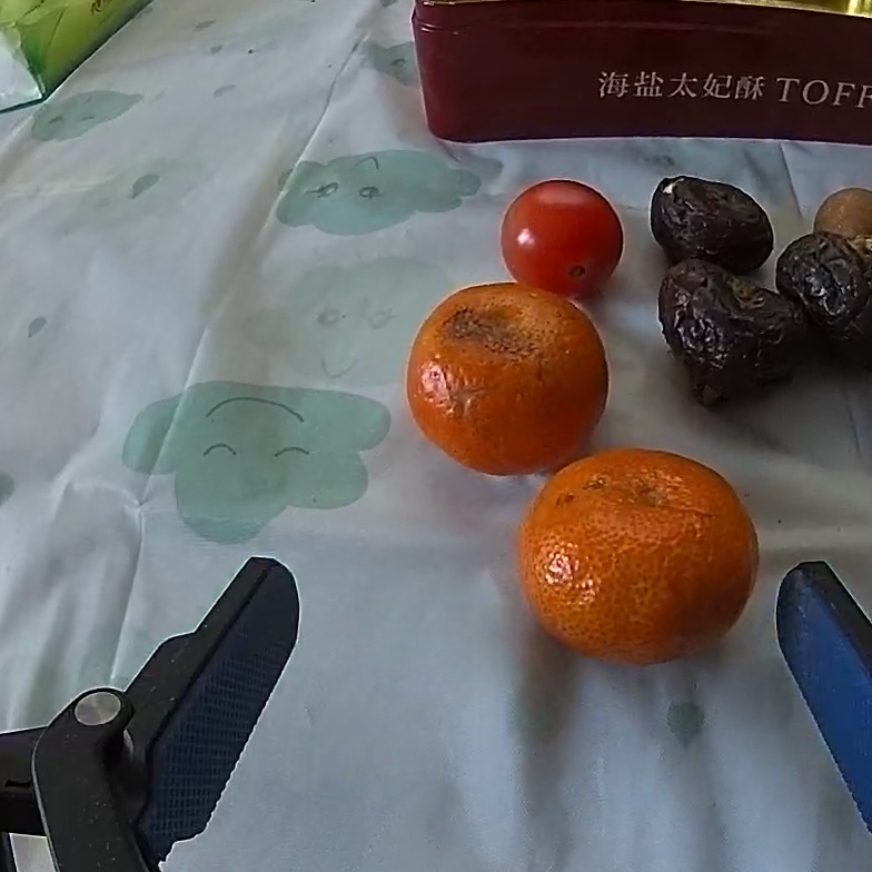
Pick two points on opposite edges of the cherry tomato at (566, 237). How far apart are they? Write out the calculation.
True size ≈ 3.1 cm
Edge pixels: (503, 218), (621, 255)
Size in pixels = √((621 − 503)² + (255 − 218)²) = 124 px
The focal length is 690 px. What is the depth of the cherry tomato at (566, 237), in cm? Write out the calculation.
Distance from the camera = focal length × true size / size in pixels = 690 × 3.1 / 124 = 17.2 cm
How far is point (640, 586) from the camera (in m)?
0.103
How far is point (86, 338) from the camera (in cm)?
17.6
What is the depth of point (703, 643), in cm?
11.0
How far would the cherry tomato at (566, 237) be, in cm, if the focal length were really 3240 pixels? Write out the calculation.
Distance from the camera = focal length × true size / size in pixels = 3240 × 3.1 / 124 = 81.0 cm
